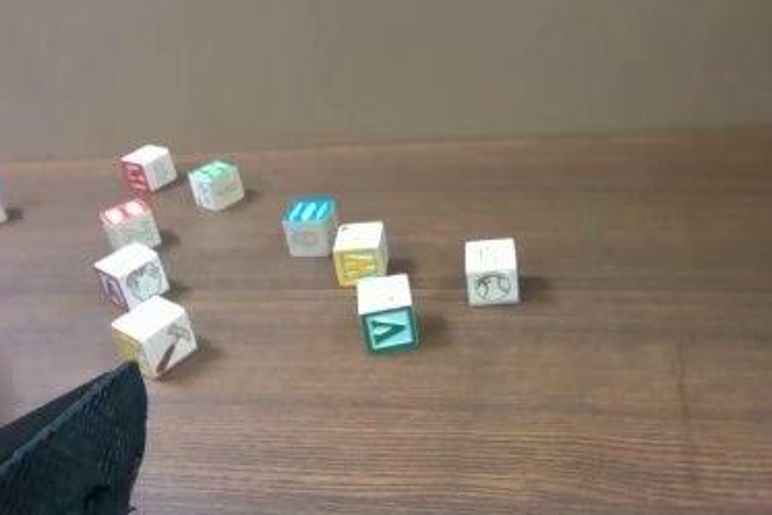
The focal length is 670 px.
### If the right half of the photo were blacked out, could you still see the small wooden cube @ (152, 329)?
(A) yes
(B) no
(A)

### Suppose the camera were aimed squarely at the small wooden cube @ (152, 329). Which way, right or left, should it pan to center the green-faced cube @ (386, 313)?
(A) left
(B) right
(B)

